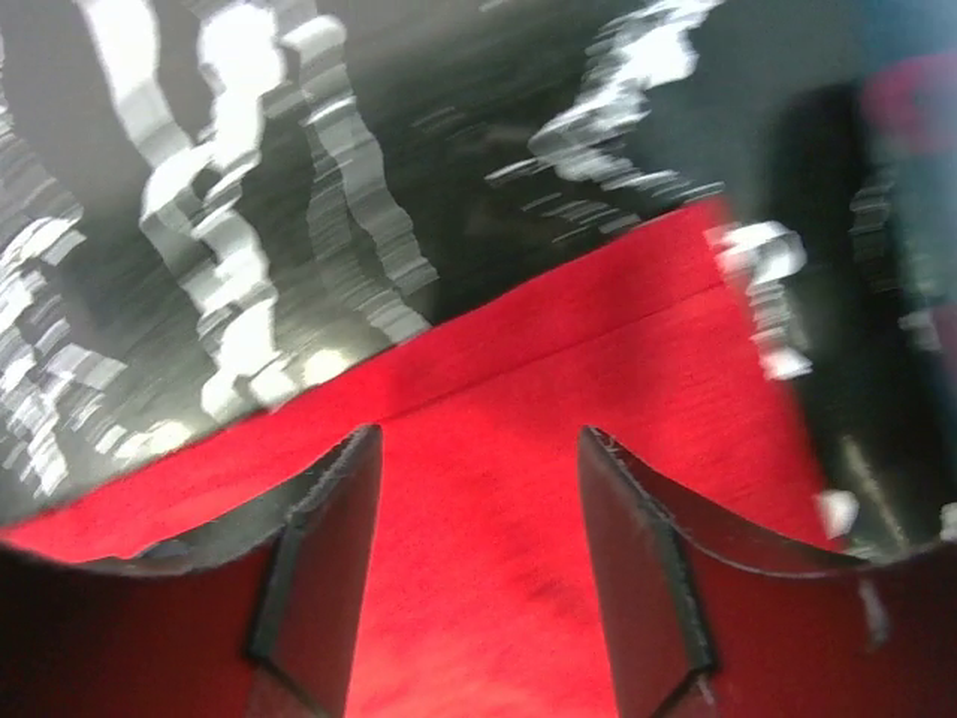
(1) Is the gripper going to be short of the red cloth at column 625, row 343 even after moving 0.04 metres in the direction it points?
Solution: nope
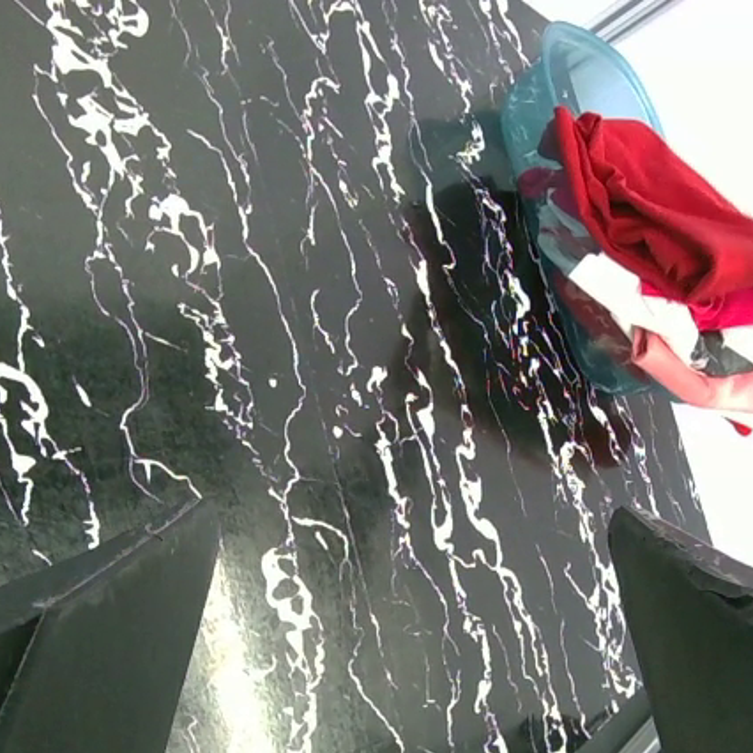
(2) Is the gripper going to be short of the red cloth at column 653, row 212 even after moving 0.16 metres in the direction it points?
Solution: yep
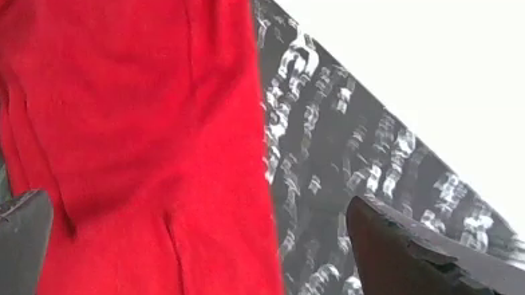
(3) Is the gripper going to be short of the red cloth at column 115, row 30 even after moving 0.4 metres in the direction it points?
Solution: nope
